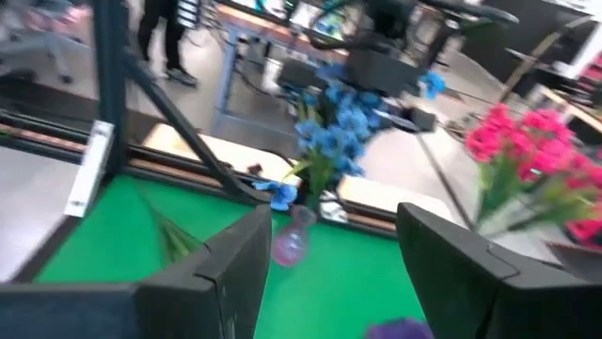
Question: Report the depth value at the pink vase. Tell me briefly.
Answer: Close to 18.8 inches.

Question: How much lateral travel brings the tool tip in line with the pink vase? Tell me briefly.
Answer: 0.9 inches left to line up with the pink vase.

